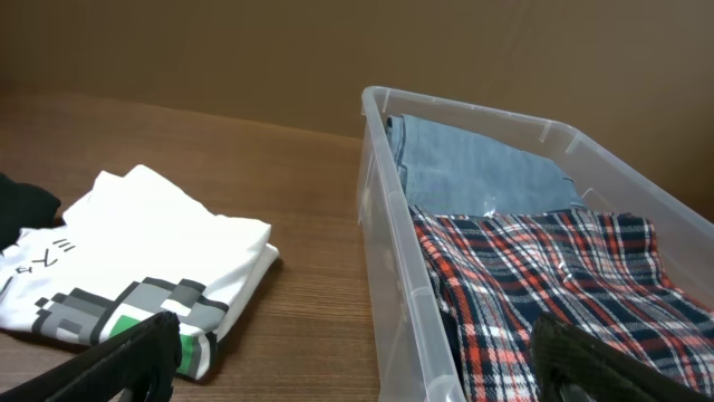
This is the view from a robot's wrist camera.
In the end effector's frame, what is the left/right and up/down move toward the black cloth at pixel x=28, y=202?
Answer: Aligning the claw with the black cloth at pixel x=28, y=202 in the gripper's own frame takes 27.5 cm to the left and 6.0 cm down.
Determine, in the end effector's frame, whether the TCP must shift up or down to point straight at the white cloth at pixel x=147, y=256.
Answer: To aim directly at the white cloth at pixel x=147, y=256, the end effector must shift, in its own frame, down.
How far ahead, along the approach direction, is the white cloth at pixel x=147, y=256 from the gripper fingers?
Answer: To be level with the white cloth at pixel x=147, y=256, the gripper must still advance 15.7 cm.
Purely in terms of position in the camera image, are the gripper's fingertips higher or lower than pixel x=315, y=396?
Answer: In the camera image, the gripper's fingertips appear higher than pixel x=315, y=396.
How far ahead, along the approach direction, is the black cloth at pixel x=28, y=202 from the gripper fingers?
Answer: To be level with the black cloth at pixel x=28, y=202, the gripper must still advance 19.7 cm.
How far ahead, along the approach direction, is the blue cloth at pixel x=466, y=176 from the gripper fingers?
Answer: To be level with the blue cloth at pixel x=466, y=176, the gripper must still advance 27.7 cm.
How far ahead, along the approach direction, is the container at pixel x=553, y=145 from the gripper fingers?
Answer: To be level with the container at pixel x=553, y=145, the gripper must still advance 36.8 cm.
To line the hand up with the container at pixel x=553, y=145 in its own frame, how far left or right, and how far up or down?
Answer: The in-plane displacement from the gripper axis to the container at pixel x=553, y=145 amounts to 24.7 cm to the right and 6.3 cm down.
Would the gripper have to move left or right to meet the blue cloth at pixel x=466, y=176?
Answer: Relative to the end effector, the blue cloth at pixel x=466, y=176 falls on the right.
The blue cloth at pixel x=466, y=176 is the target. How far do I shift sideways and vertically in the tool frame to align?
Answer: The in-plane displacement from the gripper axis to the blue cloth at pixel x=466, y=176 amounts to 11.3 cm to the right and 6.9 cm down.
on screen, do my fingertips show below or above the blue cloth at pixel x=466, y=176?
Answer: In the image, the fingertips are below the blue cloth at pixel x=466, y=176.
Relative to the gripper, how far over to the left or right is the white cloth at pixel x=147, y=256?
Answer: The off-center distance of the white cloth at pixel x=147, y=256 from the gripper centerline is 16.0 cm to the left.
